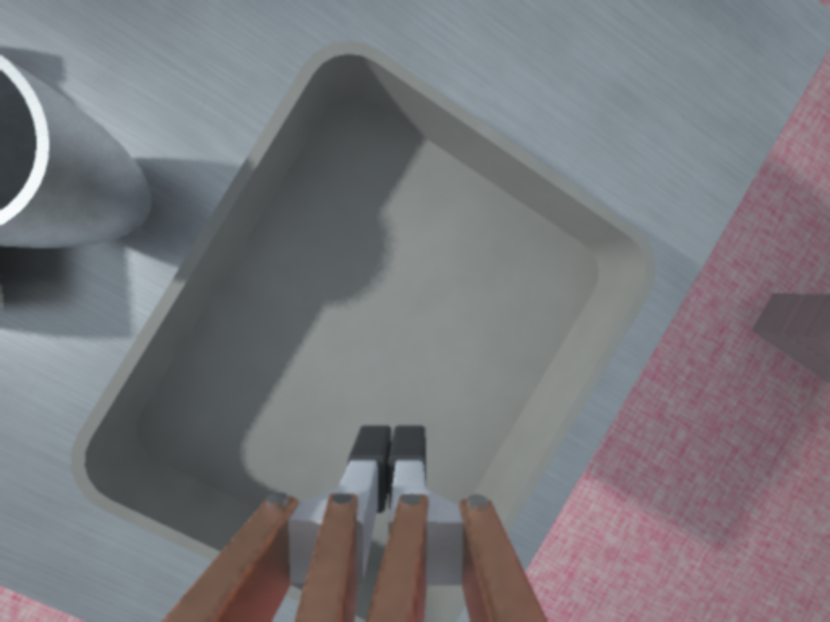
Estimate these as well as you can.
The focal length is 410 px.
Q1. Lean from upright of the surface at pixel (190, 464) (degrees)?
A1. approximately 89°

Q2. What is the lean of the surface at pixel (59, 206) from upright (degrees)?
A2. approximately 1°

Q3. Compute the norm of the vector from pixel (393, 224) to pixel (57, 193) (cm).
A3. approximately 17.4 cm

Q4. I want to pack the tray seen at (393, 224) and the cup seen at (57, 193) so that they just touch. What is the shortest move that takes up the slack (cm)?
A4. approximately 4.2 cm

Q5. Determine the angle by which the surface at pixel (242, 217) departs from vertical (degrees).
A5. approximately 0°

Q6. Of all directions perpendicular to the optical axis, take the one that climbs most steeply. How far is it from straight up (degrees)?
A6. approximately 82°

